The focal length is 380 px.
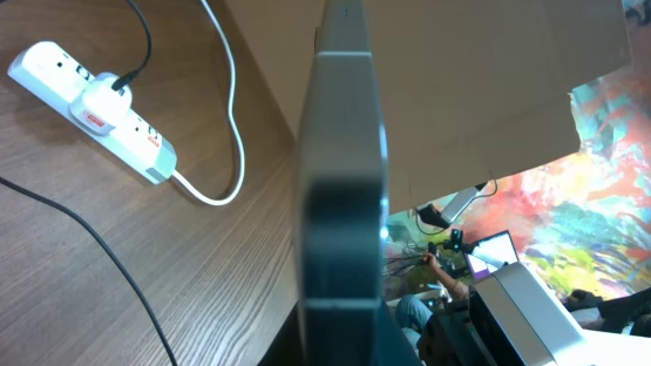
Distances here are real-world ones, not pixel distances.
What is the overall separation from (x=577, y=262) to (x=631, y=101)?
109.9 cm

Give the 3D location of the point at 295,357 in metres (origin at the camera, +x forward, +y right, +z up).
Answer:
(0.062, -0.005, -0.028)

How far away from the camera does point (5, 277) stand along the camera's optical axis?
1.136 ft

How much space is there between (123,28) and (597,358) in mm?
663

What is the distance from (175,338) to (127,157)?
9.21 inches

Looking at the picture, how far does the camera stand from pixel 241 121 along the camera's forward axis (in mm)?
789

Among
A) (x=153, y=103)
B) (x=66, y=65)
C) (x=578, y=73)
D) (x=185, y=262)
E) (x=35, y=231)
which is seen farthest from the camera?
(x=578, y=73)

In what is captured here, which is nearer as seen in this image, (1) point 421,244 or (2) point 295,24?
(2) point 295,24

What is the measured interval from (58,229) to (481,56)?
0.844 metres

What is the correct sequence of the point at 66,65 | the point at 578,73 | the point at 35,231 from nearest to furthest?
the point at 35,231
the point at 66,65
the point at 578,73

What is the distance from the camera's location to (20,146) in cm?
39.2

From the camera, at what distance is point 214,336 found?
54.0 centimetres

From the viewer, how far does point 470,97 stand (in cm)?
89.0

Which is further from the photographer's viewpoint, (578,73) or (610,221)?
(610,221)

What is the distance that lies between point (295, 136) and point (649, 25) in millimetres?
2217

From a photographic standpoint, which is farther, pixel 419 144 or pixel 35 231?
pixel 419 144

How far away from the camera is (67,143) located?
0.436 metres

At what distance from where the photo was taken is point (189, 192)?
587 mm

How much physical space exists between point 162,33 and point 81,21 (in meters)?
0.158

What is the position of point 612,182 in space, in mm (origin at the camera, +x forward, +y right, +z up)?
(2294, 1816, 3)

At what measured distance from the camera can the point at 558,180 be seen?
2.341m

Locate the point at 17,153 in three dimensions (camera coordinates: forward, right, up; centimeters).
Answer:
(38.6, -30.4, 3.0)

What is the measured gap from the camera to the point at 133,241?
0.473 m
